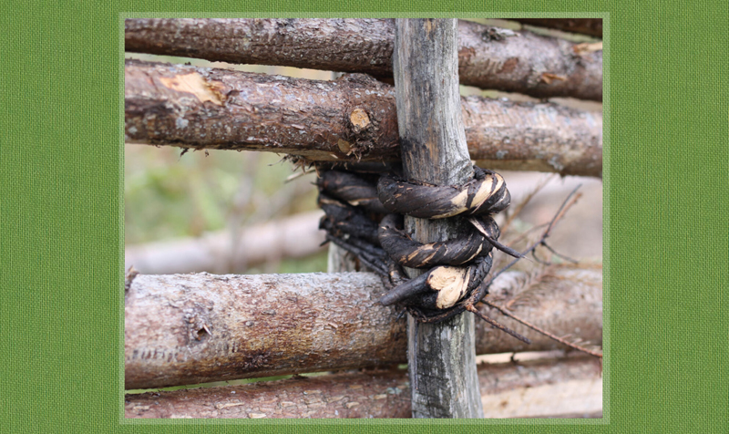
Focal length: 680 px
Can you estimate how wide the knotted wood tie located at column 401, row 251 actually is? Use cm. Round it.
16

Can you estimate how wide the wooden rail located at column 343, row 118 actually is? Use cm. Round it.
7

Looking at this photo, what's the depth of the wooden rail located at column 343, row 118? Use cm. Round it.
57

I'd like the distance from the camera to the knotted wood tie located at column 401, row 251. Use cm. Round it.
58

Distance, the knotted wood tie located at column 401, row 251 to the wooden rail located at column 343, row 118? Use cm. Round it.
12

